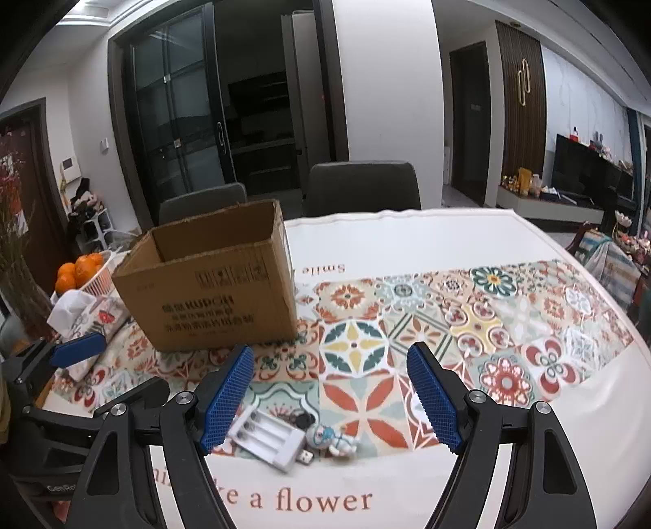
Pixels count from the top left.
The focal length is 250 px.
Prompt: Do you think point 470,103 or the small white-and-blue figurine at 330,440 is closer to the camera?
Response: the small white-and-blue figurine at 330,440

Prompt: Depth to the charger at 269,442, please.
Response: ~20.9 centimeters

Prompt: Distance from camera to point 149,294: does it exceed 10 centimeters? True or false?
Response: true

